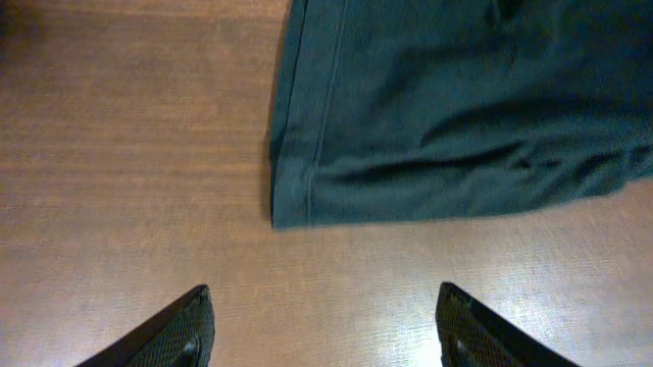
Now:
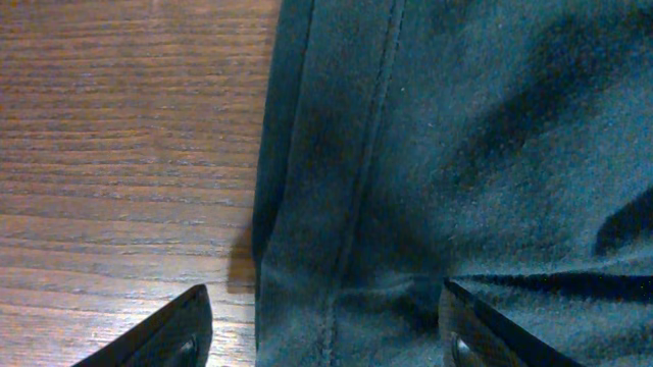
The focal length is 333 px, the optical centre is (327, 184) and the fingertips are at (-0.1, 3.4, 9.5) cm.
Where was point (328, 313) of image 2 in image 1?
[310, 180]
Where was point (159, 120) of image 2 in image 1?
[218, 90]
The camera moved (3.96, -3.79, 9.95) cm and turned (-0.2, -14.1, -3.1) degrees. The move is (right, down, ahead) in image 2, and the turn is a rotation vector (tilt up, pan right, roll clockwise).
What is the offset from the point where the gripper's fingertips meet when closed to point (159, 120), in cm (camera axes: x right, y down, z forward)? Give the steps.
In image 1: (218, 90)
Lens distortion: small
With the camera's turn undone = (218, 90) rotated by (0.2, 14.1, 3.1) degrees = (308, 90)
Disparity in x = 308 - 159 = 149 px
Pixels from centre = 308 - 327 = -19 px
Depth = (focal length · move right - pixels from centre · move ahead) / disparity = (333 · 3.96 - (-19) · 9.95) / 149 = (1318.68 - (-189.05)) / 149 = 1507.73 / 149 = 10.1 cm
Right of the camera = (x - centre x) · depth / focal length = (159 - 327) · 10.1 / 333 = -5.1 cm
Down from the camera = (y - centre y) · depth / focal length = (120 - 184) · 10.1 / 333 = -1.9 cm
From the fingertips = (right, down, depth) - fingertips = (-5.1, -1.9, 10.1) - (-0.1, 3.4, 9.5) = (-5.0, -5.3, 0.6) cm
If I closed now, would that point be between the fingertips? no
